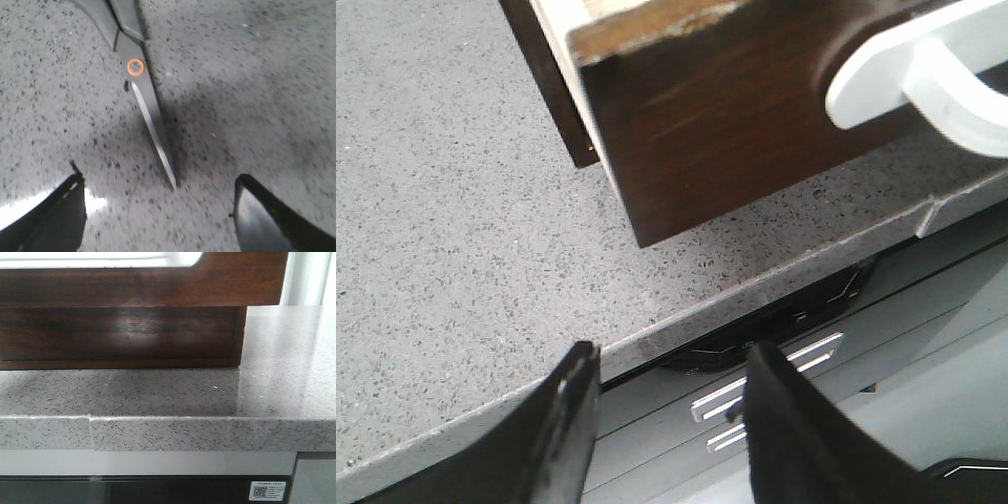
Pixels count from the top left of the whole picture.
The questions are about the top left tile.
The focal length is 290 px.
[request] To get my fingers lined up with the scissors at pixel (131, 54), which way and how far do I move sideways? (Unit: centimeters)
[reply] 2.0 cm to the left
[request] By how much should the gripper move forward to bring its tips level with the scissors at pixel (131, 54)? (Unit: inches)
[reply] ~3.7 in
